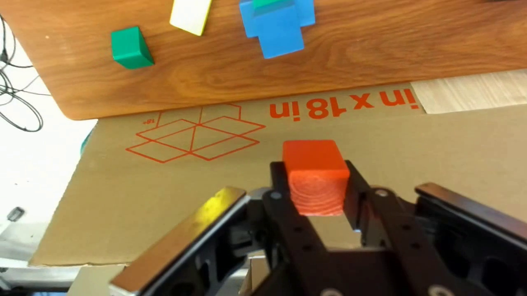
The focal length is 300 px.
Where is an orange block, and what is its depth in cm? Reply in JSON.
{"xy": [317, 169], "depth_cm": 14.9}
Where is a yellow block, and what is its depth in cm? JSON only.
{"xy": [189, 21], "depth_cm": 27.6}
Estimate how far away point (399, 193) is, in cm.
25.9
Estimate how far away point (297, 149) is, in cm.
16.7
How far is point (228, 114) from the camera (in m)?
0.355
